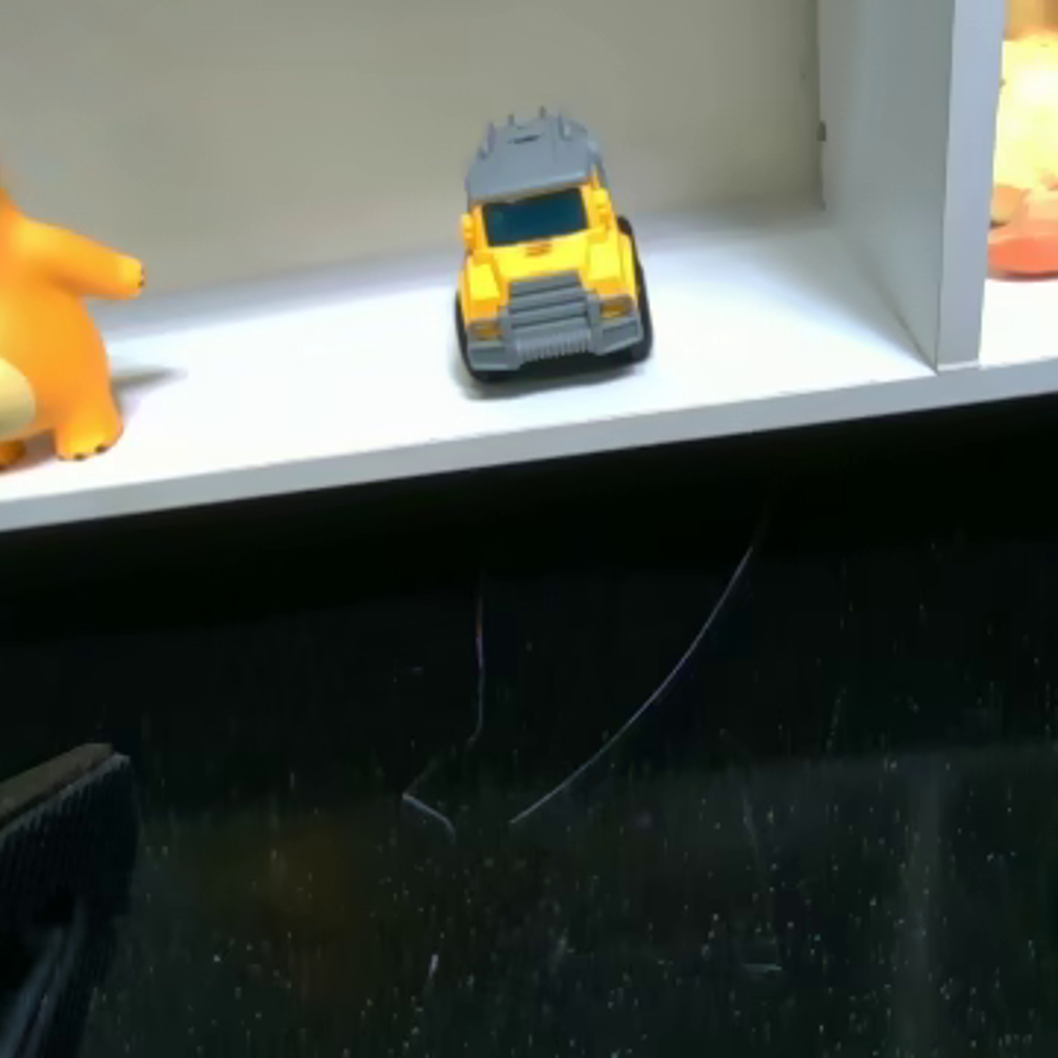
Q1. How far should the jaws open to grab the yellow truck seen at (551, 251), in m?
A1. 0.055m

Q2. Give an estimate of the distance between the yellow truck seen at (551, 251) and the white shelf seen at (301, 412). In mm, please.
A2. 105mm

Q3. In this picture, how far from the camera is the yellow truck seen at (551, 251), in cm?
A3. 30.7cm

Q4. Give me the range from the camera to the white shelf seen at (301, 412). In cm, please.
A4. 33.7cm

